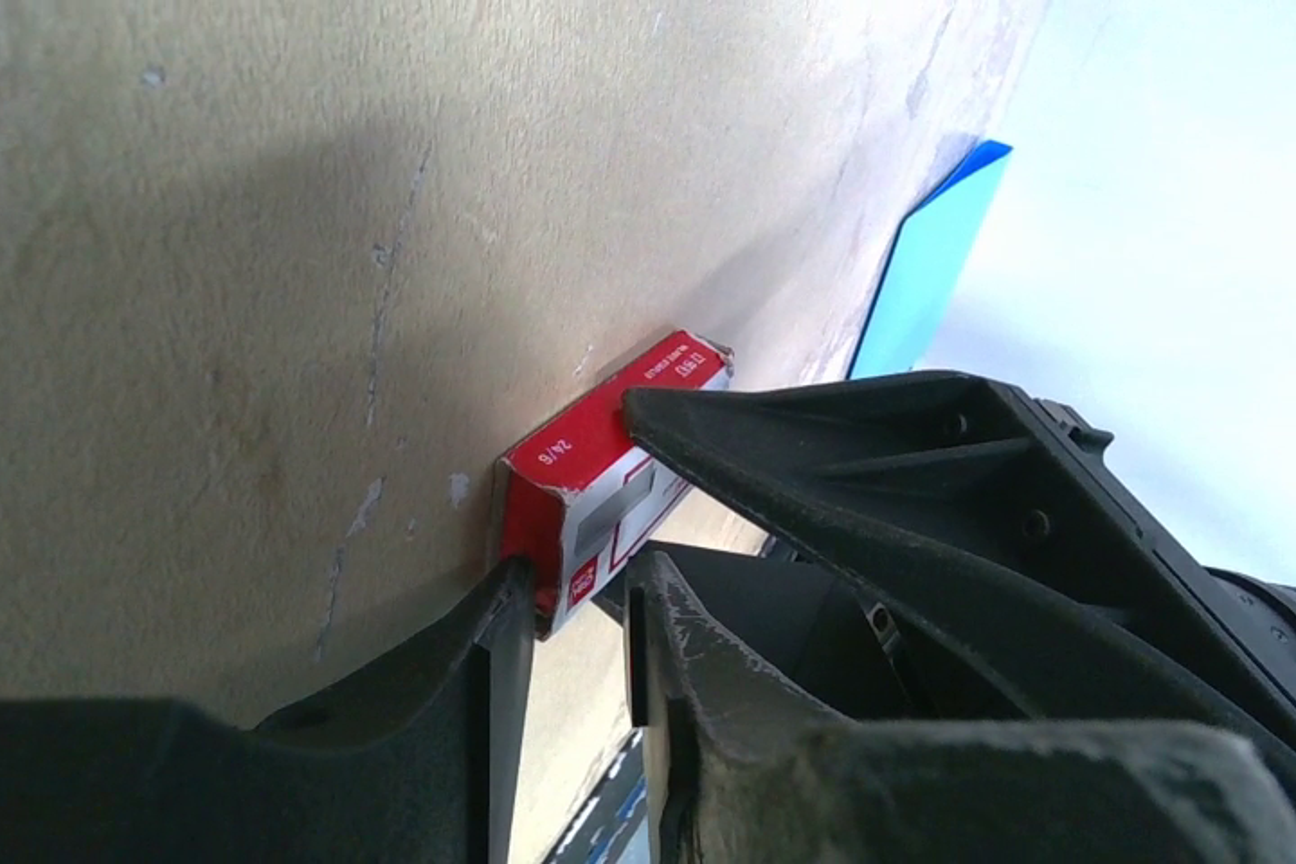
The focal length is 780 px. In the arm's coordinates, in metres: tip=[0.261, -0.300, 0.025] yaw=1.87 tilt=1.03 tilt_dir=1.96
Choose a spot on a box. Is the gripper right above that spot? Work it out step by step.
Box: at (589, 494)
Spot straight below the gripper: (576, 563)
Gap right in the picture ≈ 0.005 m
Gap up in the picture ≈ 0.015 m
Picture right, in the arm's axes = (cos(yaw), sin(yaw)) = (cos(1.87), sin(1.87)) = (-0.295, 0.956)
Picture up, in the arm's axes = (-sin(yaw), cos(yaw)) = (-0.956, -0.295)
Move = gap right × picture right + gap up × picture up = 0.005 × (-0.295, 0.956) + 0.015 × (-0.956, -0.295) = (-0.016, 0.000) m
Goal = tip + move = (0.261, -0.300) + (-0.016, 0.000) = (0.245, -0.300) m
Length of the move = √((-0.016)² + 0.000²) = 0.016 m
Lined up (within 0.02 m)? 0.016 < 0.02, so yes
